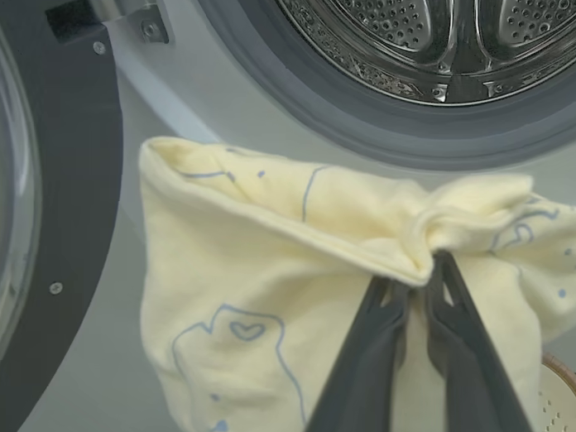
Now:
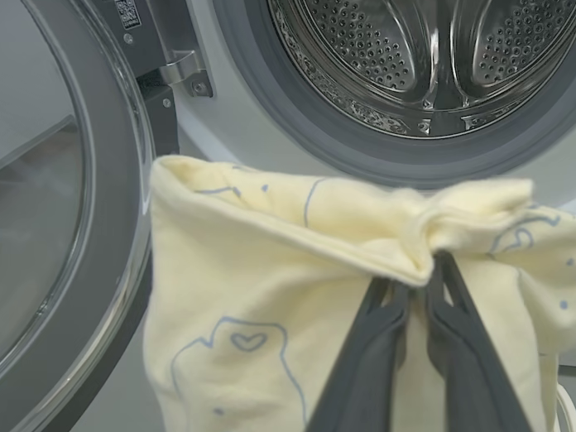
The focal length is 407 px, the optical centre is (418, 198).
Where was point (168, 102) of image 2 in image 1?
[101, 46]
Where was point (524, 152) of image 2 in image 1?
[573, 127]
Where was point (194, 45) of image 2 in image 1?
out of view
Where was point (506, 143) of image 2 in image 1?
[553, 114]
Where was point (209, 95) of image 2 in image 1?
[165, 41]
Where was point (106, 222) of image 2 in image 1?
out of view
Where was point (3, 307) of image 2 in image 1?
out of view
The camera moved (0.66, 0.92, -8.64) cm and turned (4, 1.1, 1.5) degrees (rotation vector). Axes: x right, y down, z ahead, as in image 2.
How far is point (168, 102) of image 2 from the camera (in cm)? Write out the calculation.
Same point in image 1: (101, 46)
Lens distortion: too large to triangulate
Estimated depth ≈ 32.5 cm
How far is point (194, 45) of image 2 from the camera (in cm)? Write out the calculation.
Same point in image 1: out of view, so can't triangulate
Estimated depth ≈ 34.0 cm
